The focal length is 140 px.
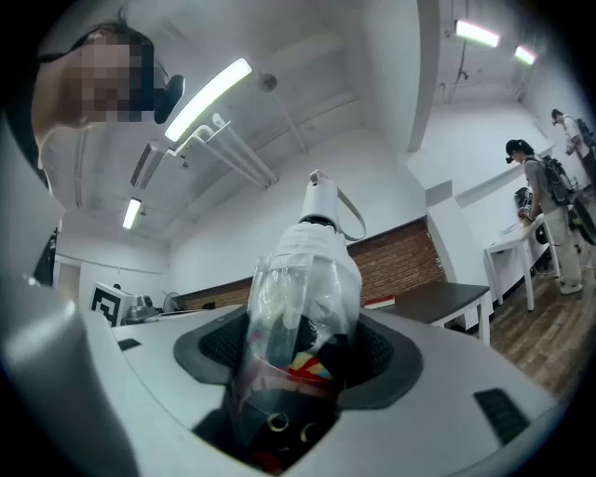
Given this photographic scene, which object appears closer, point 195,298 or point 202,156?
point 202,156

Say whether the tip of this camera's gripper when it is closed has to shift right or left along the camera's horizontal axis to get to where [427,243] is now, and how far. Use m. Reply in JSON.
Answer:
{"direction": "right", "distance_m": 1.555}

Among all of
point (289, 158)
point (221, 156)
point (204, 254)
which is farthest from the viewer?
point (204, 254)

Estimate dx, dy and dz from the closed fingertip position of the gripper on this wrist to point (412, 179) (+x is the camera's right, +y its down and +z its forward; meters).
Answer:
(1.328, -0.719, 1.169)

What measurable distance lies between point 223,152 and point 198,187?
3.642 ft

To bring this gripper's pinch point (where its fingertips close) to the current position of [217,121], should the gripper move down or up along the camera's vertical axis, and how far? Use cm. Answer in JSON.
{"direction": "up", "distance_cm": 133.0}

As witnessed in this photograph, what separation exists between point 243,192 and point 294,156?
1.177 meters

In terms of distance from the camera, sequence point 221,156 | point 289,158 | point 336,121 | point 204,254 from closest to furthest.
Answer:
1. point 221,156
2. point 336,121
3. point 289,158
4. point 204,254

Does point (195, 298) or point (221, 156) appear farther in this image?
point (195, 298)

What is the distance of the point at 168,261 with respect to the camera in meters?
3.490

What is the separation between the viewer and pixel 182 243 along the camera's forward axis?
10.662ft

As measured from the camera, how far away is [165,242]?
3.510m

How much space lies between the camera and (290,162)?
7.457ft

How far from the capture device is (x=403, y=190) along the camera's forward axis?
1.423 metres

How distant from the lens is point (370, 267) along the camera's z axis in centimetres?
153.9

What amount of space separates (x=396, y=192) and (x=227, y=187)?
109.27 inches

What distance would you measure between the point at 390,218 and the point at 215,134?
2.224m

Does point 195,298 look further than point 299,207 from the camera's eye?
Yes

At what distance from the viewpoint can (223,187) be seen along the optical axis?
2468 millimetres

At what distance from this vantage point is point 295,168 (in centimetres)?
219.0

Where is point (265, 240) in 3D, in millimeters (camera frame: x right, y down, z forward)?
(-458, 49, 2079)

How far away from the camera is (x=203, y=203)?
2685mm

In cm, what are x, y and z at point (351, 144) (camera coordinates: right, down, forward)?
(84.8, -142.9, 186.1)

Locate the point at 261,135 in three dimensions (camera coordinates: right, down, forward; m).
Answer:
(-0.530, -1.537, 1.819)

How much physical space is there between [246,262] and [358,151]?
241.5 cm

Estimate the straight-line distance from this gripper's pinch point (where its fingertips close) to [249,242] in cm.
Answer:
223.8

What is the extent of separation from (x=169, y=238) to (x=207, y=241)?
82.10 inches
